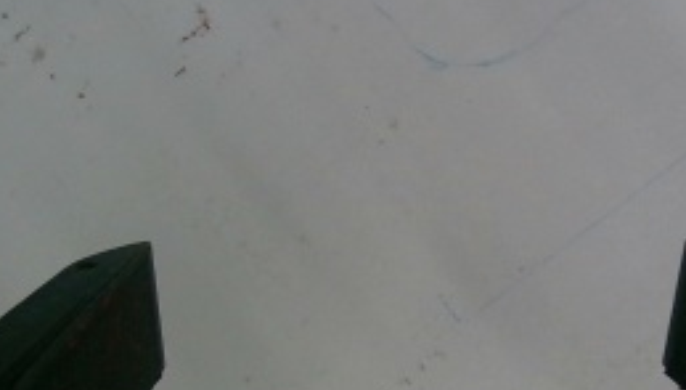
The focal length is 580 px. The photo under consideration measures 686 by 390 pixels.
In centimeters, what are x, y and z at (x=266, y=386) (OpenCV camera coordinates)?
(-3.2, 7.9, 23.4)

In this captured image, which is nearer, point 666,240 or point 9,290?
point 666,240

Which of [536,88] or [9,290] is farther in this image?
[9,290]

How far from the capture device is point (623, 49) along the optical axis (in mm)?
216

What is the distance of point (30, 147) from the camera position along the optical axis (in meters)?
0.235

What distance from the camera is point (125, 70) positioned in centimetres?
23.0

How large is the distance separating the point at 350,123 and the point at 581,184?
0.092 metres

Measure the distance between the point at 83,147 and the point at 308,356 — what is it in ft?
0.404

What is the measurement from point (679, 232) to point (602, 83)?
0.213ft

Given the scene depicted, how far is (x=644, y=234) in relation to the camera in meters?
0.219

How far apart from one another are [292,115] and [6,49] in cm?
11.6

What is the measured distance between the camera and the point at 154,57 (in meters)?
0.229

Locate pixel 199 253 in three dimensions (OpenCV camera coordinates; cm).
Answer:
(-5.8, 2.4, 23.3)

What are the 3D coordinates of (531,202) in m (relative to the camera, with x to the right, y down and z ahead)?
(0.073, 0.003, 0.222)

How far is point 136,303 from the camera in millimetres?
89

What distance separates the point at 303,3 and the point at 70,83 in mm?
97

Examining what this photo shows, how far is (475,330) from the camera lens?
226 mm

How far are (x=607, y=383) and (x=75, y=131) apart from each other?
236 mm

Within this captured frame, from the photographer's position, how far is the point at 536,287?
22.3cm

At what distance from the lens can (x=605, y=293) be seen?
0.221m
